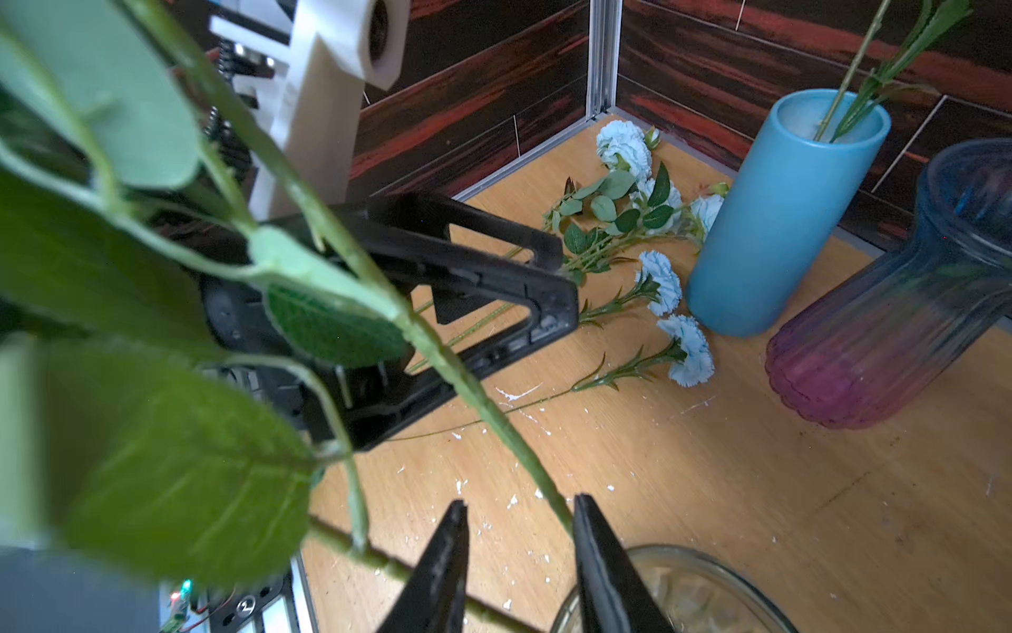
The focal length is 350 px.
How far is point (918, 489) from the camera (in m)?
0.304
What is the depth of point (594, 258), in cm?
47.9
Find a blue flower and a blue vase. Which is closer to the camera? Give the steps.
Blue flower: pixel (690, 372), depth ≈ 36.0 cm
Blue vase: pixel (799, 176), depth ≈ 26.6 cm
Depths: 26.6 < 36.0
Closer to the camera: blue vase
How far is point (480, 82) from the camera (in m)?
0.570
